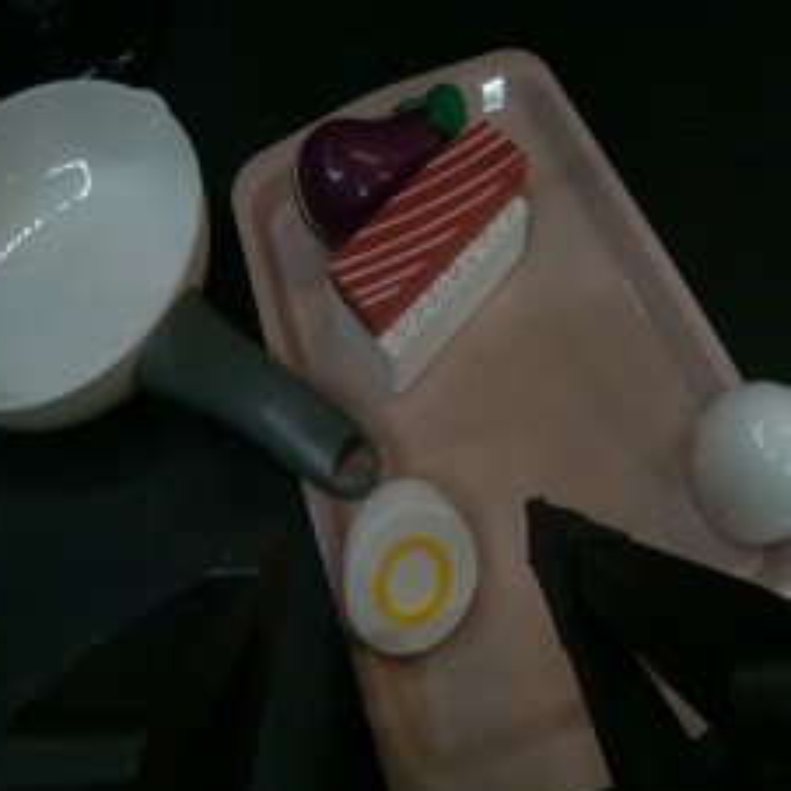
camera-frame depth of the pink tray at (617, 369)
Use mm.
About 198 millimetres from the camera.
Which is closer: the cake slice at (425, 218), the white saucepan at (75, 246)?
Looks like the cake slice.
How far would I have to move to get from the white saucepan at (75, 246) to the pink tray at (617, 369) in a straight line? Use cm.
Around 21.9 centimetres, point to point.
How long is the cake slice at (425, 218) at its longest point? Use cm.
7.5 centimetres or so.
